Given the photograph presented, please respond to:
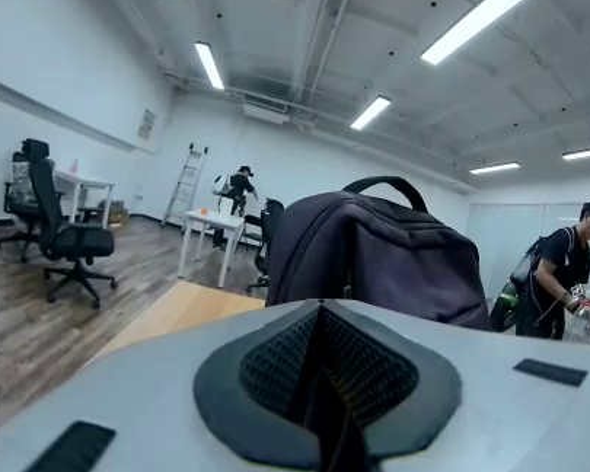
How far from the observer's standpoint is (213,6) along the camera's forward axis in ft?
6.428

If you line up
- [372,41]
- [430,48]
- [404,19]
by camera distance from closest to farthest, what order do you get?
[430,48] → [404,19] → [372,41]

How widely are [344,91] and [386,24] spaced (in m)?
1.931

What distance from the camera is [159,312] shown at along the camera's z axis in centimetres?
58.3

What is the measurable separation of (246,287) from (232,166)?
9.354ft

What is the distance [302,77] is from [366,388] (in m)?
4.207

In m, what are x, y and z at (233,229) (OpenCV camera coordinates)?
(-0.691, -0.064, 2.485)

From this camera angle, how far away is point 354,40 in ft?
7.486

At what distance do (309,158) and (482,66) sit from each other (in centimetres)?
368.3

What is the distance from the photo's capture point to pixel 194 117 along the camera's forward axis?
14.221 ft

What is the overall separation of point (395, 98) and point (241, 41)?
9.962 ft

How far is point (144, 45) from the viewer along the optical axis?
2.619 meters

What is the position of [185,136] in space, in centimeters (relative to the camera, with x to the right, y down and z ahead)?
(-249.1, -212.6, 436.8)

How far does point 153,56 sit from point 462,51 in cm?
521.0

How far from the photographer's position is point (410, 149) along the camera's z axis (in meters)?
4.532

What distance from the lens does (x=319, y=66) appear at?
110.39 inches

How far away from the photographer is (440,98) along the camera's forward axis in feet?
9.794

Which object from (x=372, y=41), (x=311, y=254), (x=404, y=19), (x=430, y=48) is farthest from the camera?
(x=372, y=41)

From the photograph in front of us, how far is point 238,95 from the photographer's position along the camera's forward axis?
409.0 centimetres

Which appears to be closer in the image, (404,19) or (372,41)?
(404,19)

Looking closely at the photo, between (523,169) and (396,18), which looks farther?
(523,169)

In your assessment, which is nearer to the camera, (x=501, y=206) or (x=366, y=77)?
(x=366, y=77)

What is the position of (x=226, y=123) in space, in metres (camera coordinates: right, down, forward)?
(-1.583, -2.456, 4.423)
